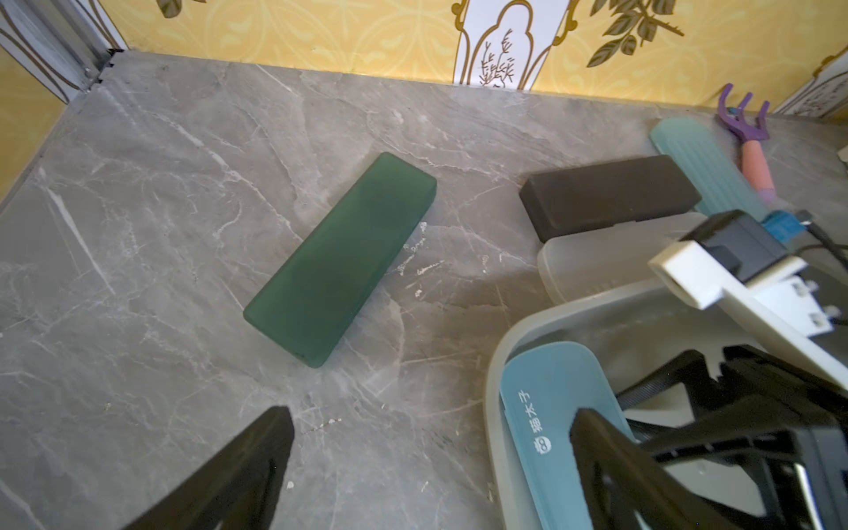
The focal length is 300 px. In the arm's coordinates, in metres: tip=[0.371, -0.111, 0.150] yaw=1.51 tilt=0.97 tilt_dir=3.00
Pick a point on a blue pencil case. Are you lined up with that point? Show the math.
Blue pencil case: at (546, 413)
Where the gripper would land if lowered vertically: (403, 426)
Gap right in the picture: about 0.102 m
Gap up in the picture: about 0.007 m
Picture right, in the arm's axes = (cos(yaw), sin(yaw)) = (cos(1.51), sin(1.51)) = (0.061, 0.998)
Picture up, in the arm's axes = (-sin(yaw), cos(yaw)) = (-0.998, 0.061)
Move = gap right * picture right + gap up * picture up = 0.102 * (0.061, 0.998) + 0.007 * (-0.998, 0.061) = (-0.001, 0.102) m
Target = tip + move = (0.371, -0.111) + (-0.001, 0.102) = (0.370, -0.009) m
Length of the move = sqrt((-0.001)^2 + 0.102^2) = 0.102 m
Lined up (within 0.02 m)? 0.102 >= 0.02, so no
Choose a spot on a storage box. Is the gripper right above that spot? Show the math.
Storage box: at (497, 367)
Where the gripper would land if lowered vertically: (403, 426)
Gap right in the picture: about 0.056 m
Gap up in the picture: about 0.030 m
Picture right, in the arm's axes = (cos(yaw), sin(yaw)) = (cos(1.51), sin(1.51)) = (0.061, 0.998)
Picture up, in the arm's axes = (-sin(yaw), cos(yaw)) = (-0.998, 0.061)
Move = gap right * picture right + gap up * picture up = 0.056 * (0.061, 0.998) + 0.030 * (-0.998, 0.061) = (-0.027, 0.058) m
Target = tip + move = (0.371, -0.111) + (-0.027, 0.058) = (0.344, -0.053) m
Length of the move = sqrt((-0.027)^2 + 0.058^2) = 0.064 m
Lined up (within 0.02 m)? 0.064 >= 0.02, so no
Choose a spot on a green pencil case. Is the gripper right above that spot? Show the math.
Green pencil case: at (341, 259)
Where the gripper would land if lowered vertically: (403, 426)
Gap right in the picture: about -0.057 m
Gap up in the picture: about 0.118 m
Picture right, in the arm's axes = (cos(yaw), sin(yaw)) = (cos(1.51), sin(1.51)) = (0.061, 0.998)
Picture up, in the arm's axes = (-sin(yaw), cos(yaw)) = (-0.998, 0.061)
Move = gap right * picture right + gap up * picture up = -0.057 * (0.061, 0.998) + 0.118 * (-0.998, 0.061) = (-0.121, -0.050) m
Target = tip + move = (0.371, -0.111) + (-0.121, -0.050) = (0.250, -0.161) m
Length of the move = sqrt((-0.121)^2 + (-0.050)^2) = 0.131 m
Lined up (within 0.02 m)? 0.131 >= 0.02, so no
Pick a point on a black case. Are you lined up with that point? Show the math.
Black case: at (611, 195)
Where the gripper would land if lowered vertically: (403, 426)
Gap right in the picture: about 0.213 m
Gap up in the picture: about 0.201 m
Picture right, in the arm's axes = (cos(yaw), sin(yaw)) = (cos(1.51), sin(1.51)) = (0.061, 0.998)
Picture up, in the arm's axes = (-sin(yaw), cos(yaw)) = (-0.998, 0.061)
Move = gap right * picture right + gap up * picture up = 0.213 * (0.061, 0.998) + 0.201 * (-0.998, 0.061) = (-0.188, 0.225) m
Target = tip + move = (0.371, -0.111) + (-0.188, 0.225) = (0.183, 0.114) m
Length of the move = sqrt((-0.188)^2 + 0.225^2) = 0.293 m
Lined up (within 0.02 m)? 0.293 >= 0.02, so no
